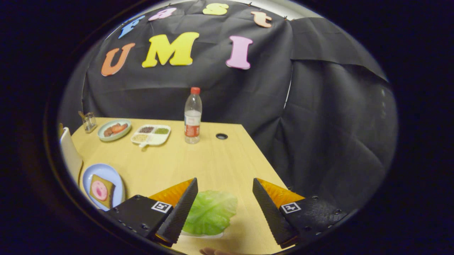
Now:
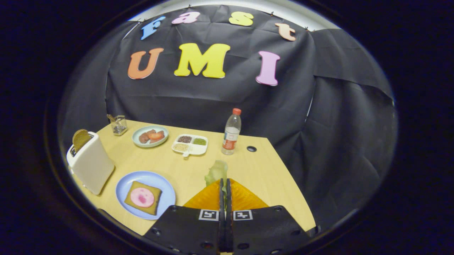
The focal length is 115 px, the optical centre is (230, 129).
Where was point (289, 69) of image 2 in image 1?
[263, 52]
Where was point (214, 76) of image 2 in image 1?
[181, 63]
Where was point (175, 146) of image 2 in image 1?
[134, 137]
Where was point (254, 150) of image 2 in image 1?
[225, 137]
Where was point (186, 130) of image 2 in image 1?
[151, 121]
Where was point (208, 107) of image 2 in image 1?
[175, 96]
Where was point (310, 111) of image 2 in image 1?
[290, 95]
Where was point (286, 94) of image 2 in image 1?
[261, 78]
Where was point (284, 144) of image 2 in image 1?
[264, 132]
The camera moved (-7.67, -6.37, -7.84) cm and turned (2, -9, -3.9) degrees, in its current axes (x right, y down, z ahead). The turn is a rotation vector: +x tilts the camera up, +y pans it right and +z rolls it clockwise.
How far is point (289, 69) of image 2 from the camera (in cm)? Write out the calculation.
Same point in image 1: (263, 52)
Lens distortion: too large to triangulate
Depth by eye ≈ 67.2 cm
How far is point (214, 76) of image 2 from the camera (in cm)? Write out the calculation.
Same point in image 1: (181, 63)
Lens distortion: too large to triangulate
Depth by eye ≈ 67.6 cm
